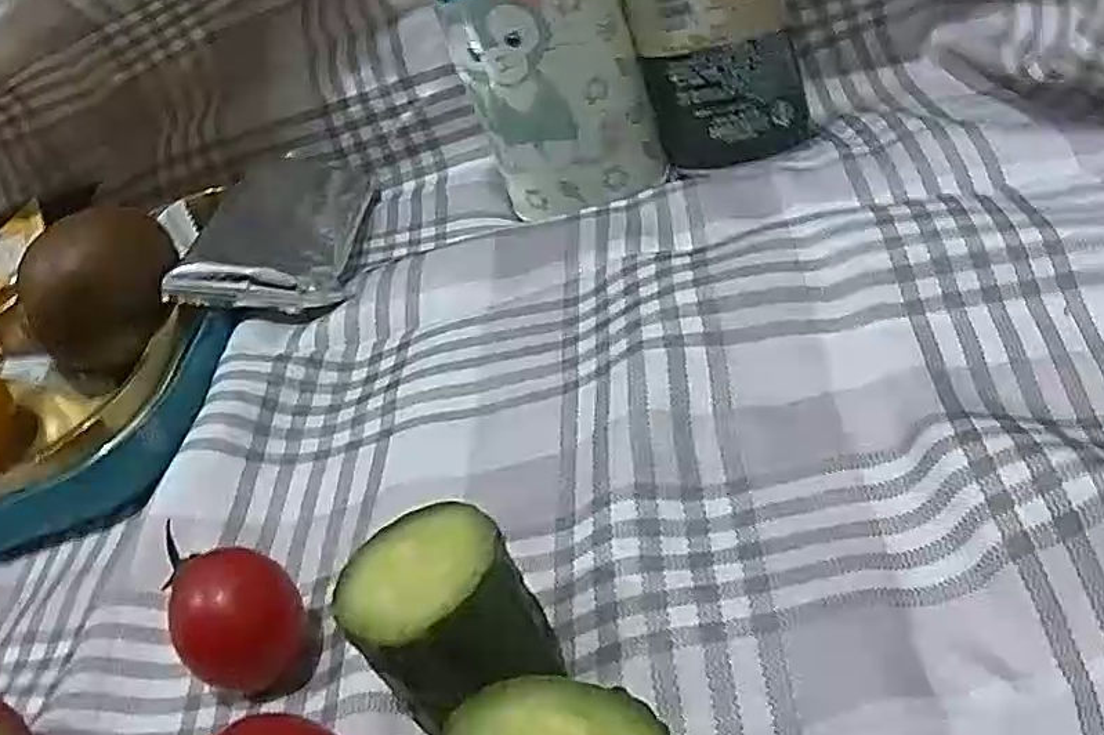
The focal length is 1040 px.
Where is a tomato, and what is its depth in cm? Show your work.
Location: (238, 615)
Opposite edges: (237, 691), (240, 547)
Span in pixels = √((240 - 237)² + (691 - 547)²) = 144 px
Physical span ≈ 3.3 cm
Depth = focal length × physical span / span in pixels = 1040 × 3.3 / 144 = 23.8 cm
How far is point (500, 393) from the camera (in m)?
0.29
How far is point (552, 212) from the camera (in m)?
0.38
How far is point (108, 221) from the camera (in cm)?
33.5
